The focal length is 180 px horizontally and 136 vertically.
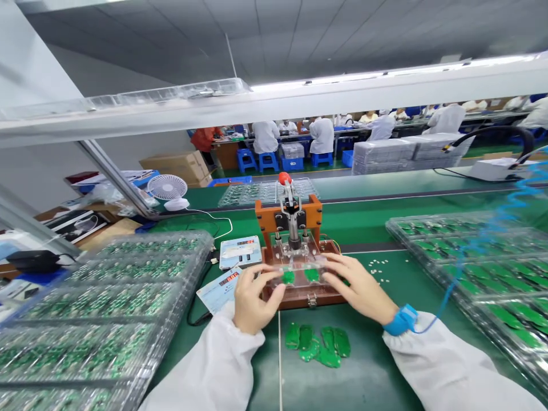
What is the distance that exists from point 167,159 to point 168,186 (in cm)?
144.3

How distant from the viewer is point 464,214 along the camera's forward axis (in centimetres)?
58.5

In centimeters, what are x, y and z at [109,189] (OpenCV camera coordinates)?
(-75.3, -9.9, 83.7)

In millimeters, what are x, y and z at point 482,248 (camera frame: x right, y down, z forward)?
(537, 148, 447)

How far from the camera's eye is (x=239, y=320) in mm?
298

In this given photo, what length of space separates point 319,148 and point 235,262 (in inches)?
137.75

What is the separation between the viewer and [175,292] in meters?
0.40

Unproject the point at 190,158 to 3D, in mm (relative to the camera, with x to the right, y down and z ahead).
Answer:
(-944, -706, 2051)

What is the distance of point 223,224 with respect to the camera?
743 mm

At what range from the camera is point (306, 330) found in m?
0.34

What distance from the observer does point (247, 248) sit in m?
0.53

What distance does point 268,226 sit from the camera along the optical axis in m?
0.35

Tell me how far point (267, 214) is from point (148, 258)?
0.43m

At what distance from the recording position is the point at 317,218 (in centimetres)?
34.4

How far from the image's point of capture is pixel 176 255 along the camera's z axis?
51.1 centimetres

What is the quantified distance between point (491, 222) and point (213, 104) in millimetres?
868
